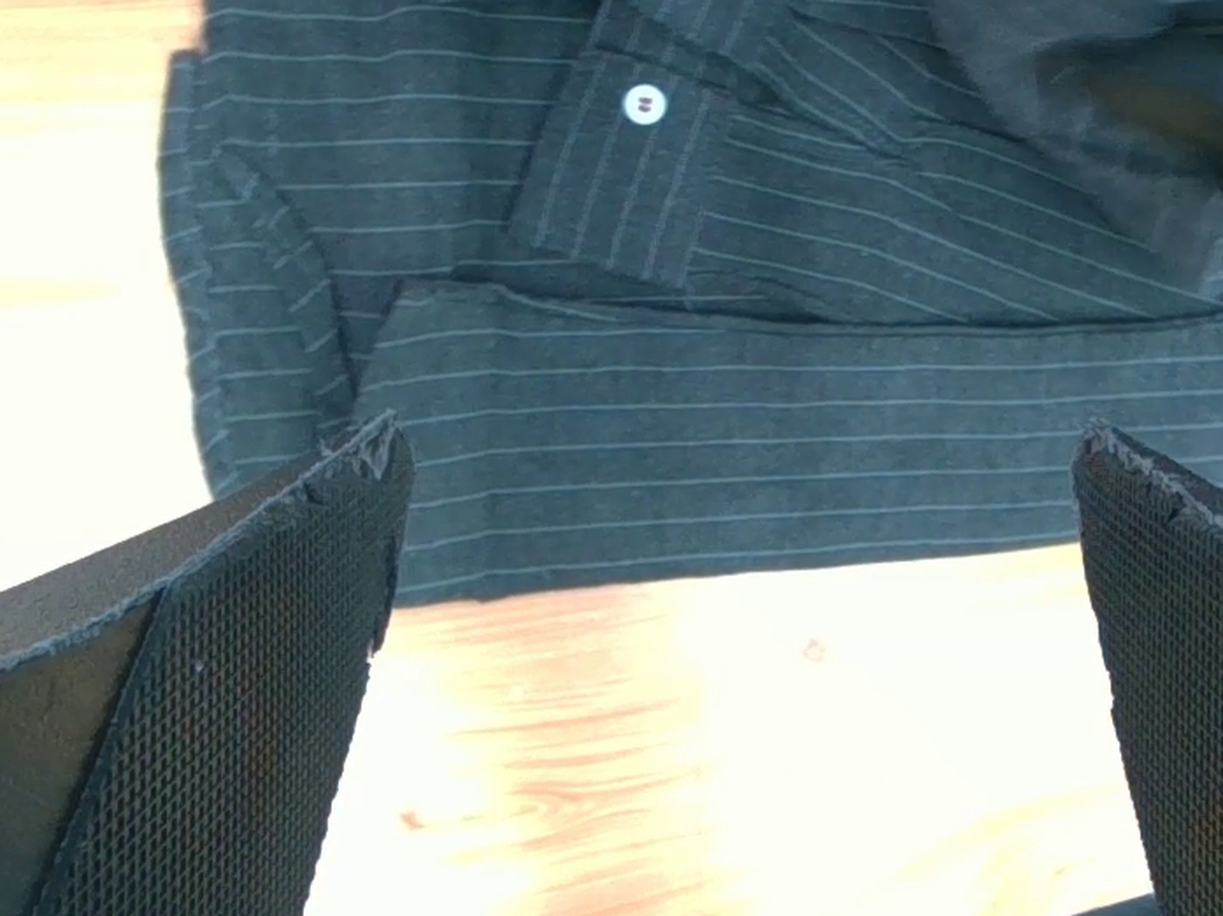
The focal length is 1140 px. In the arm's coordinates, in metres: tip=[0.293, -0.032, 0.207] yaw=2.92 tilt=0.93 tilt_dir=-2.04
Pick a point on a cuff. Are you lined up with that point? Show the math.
Cuff: pixel (646, 143)
Where the gripper would land if lowered vertically: (540, 371)
Error right in the picture ≈ 0.030 m
Error up in the picture ≈ 0.066 m
Picture right, in the arm's axes = (cos(yaw), sin(yaw)) = (cos(2.92), sin(2.92)) = (-0.976, 0.220)
Picture up, in the arm's axes = (-sin(yaw), cos(yaw)) = (-0.220, -0.976)
Move = error right × picture right + error up × picture up = 0.030 × (-0.976, 0.220) + 0.066 × (-0.220, -0.976) = (-0.044, -0.058) m
New position = tip + move = (0.293, -0.032) + (-0.044, -0.058) = (0.249, -0.090) m
Length of the move = √((-0.044)² + (-0.058)²) = 0.073 m
Lined up (within 0.02 m)? 0.073 ≥ 0.02, so no
